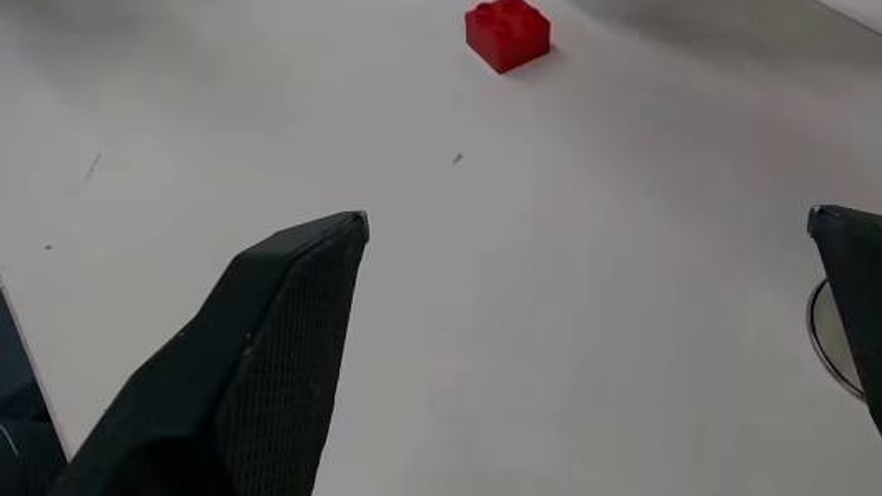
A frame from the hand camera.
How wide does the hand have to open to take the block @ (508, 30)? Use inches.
approx. 1.4in
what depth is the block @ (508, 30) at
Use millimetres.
approx. 305mm
